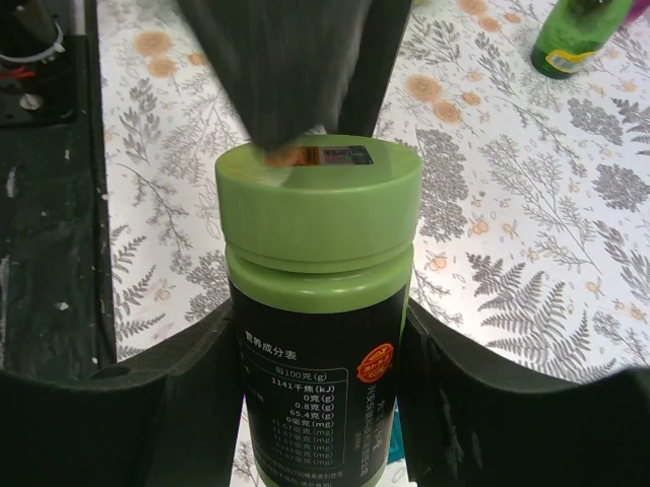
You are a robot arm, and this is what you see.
Tell me the distance between the camera and pixel [218, 97].
A) 0.407 metres
B) 0.889 metres
Answer:
A) 0.407 metres
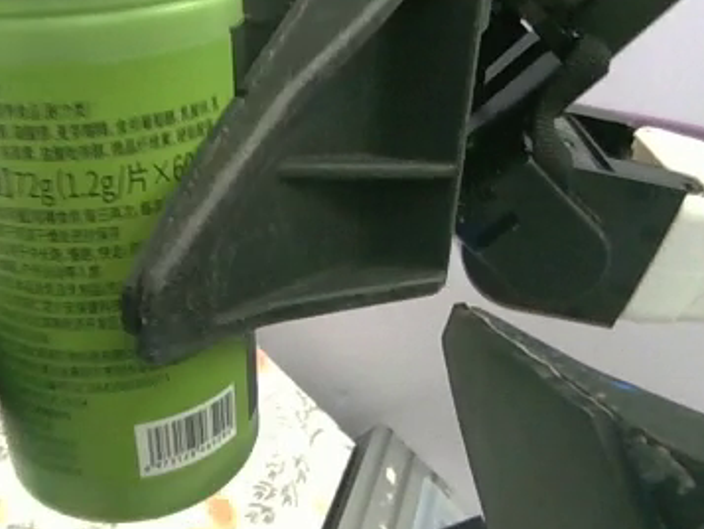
Tell me the distance between the camera and pixel [452, 168].
A) 0.073 metres
B) 0.149 metres
C) 0.104 metres
Answer:
B) 0.149 metres
